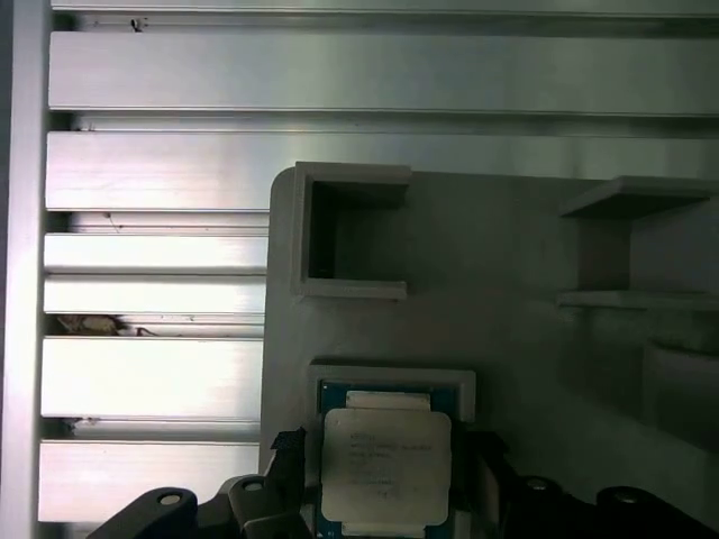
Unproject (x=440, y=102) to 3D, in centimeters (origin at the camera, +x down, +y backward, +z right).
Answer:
(-6.7, -17.3, 3.2)

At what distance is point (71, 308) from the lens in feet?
0.565

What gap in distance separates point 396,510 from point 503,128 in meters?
0.146

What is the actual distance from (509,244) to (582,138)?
2.07 inches

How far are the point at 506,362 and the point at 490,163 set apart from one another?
7.6 cm

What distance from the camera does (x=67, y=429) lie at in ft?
0.567

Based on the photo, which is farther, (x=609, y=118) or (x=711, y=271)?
(x=609, y=118)

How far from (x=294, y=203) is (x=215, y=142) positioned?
0.065 metres

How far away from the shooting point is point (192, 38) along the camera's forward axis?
17.4 cm

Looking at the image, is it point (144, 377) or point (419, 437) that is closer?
point (419, 437)

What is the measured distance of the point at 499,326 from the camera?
0.541 ft

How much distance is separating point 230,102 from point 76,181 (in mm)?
68

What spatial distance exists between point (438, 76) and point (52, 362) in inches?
7.39

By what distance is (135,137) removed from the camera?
0.568ft

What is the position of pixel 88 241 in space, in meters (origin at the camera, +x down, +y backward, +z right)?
(-0.013, -0.173, -0.106)

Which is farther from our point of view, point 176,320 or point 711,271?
point 176,320

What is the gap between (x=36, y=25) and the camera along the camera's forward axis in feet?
0.572

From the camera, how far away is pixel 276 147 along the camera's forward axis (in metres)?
0.173

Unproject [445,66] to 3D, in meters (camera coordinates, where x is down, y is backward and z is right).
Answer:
(-0.082, -0.174, 0.034)

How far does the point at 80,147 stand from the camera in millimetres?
173

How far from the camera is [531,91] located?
0.173 meters
